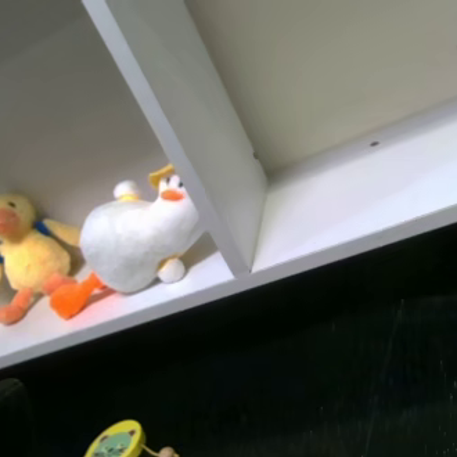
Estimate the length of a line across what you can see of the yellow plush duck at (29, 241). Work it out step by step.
Physical span ≈ 11.2 cm
Edge pixels: (28, 310), (30, 203)
Apparent span = sqrt((30 - 28)^2 + (310 - 203)^2) = 107 px
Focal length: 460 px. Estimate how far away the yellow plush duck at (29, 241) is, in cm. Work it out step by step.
Distance = focal length * physical span / apparent span = 460 * 11.2 / 107 = 48.1 cm
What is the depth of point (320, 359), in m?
0.348
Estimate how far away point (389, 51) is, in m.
0.421
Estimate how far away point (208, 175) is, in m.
0.313
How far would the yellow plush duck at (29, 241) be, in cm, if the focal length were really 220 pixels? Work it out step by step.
Distance = focal length * physical span / apparent span = 220 * 11.2 / 107 = 23.0 cm
